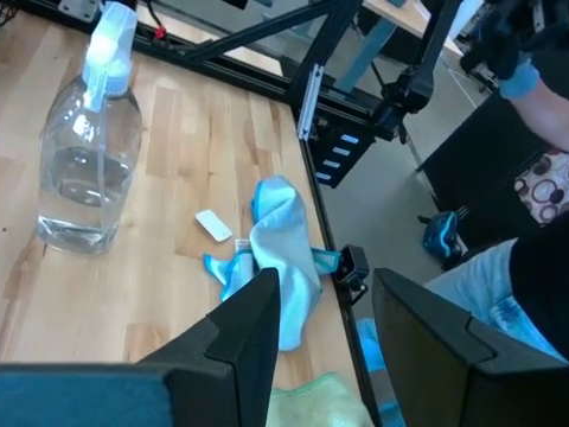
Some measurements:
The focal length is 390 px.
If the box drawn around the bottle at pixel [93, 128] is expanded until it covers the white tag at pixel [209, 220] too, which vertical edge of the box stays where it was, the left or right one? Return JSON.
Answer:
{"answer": "left"}
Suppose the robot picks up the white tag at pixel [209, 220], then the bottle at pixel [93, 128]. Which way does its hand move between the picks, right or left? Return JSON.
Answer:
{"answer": "left"}
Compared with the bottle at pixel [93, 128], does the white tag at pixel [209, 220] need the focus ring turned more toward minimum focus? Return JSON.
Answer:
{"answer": "no"}
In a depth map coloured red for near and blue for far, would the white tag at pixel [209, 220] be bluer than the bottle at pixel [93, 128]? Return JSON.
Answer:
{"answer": "yes"}
